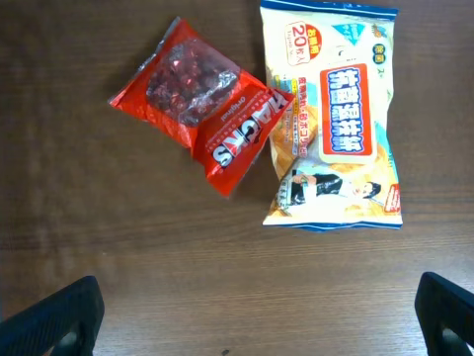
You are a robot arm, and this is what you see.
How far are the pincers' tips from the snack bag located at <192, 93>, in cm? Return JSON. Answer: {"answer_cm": 24.2}
